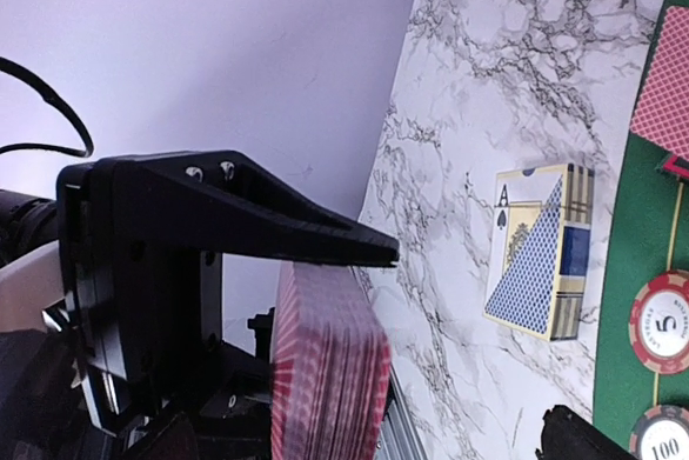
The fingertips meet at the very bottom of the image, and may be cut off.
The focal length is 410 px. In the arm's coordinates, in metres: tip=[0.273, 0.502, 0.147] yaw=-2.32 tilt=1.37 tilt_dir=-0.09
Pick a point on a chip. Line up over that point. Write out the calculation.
Chip: pixel (673, 317)
Going straight down, the gripper lands at: (370, 439)
Gap right in the picture ≈ 0.019 m
Gap up in the picture ≈ 0.030 m
Picture right, in the arm's axes = (cos(yaw), sin(yaw)) = (cos(-2.32), sin(-2.32)) = (-0.681, -0.732)
Picture up, in the arm's axes = (-sin(yaw), cos(yaw)) = (0.732, -0.681)
Move = gap right × picture right + gap up × picture up = 0.019 × (-0.681, -0.732) + 0.030 × (0.732, -0.681) = (0.009, -0.034) m
Target = tip + move = (0.273, 0.502) + (0.009, -0.034) = (0.282, 0.468) m
Length of the move = √(0.009² + (-0.034)²) = 0.035 m
Already lined up (within 0.02 m)? 0.035 ≥ 0.02, so no
